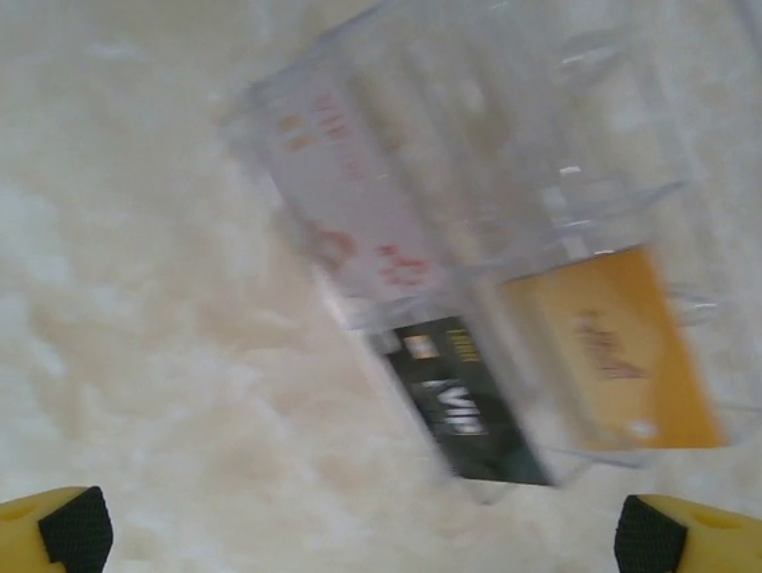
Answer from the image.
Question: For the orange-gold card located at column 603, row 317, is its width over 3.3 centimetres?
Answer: yes

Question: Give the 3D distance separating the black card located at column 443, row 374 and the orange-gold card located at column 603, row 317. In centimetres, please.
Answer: 6.6 centimetres

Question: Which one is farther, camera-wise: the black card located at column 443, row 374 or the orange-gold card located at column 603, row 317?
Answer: the black card

